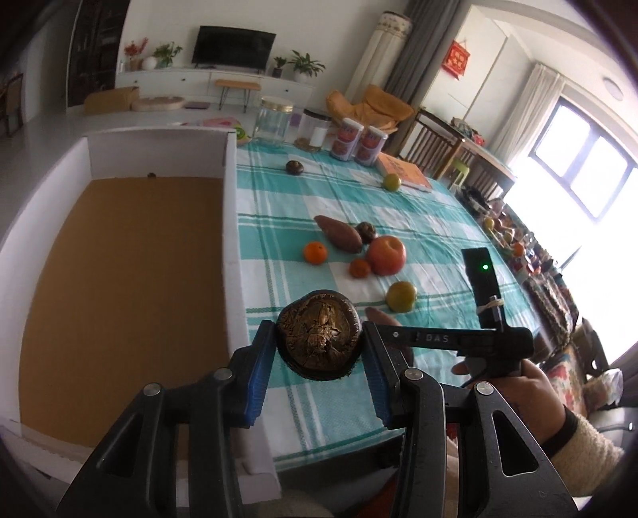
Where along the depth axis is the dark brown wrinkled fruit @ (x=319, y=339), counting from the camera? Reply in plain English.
9.9cm, roughly.
